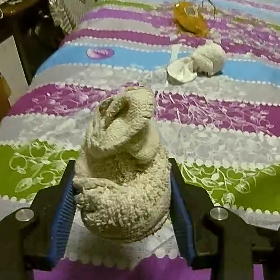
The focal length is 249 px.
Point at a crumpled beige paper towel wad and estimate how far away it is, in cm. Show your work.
Position in the image: (120, 164)
Edges: (72, 179), (168, 156)
Size in pixels = √((168 - 72)² + (179 - 156)²) = 99 px
Physical size ≈ 4.2 cm
Distance from the camera = focal length · physical size / size in pixels = 249 · 4.2 / 99 = 10.6 cm
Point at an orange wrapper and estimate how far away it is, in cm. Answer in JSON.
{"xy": [189, 18], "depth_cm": 45.7}
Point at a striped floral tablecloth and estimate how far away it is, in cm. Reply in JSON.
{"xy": [242, 123], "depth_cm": 25.7}
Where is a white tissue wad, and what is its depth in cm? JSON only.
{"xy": [197, 63], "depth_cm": 33.7}
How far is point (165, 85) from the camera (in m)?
0.317
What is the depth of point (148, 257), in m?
0.147
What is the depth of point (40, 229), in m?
0.072
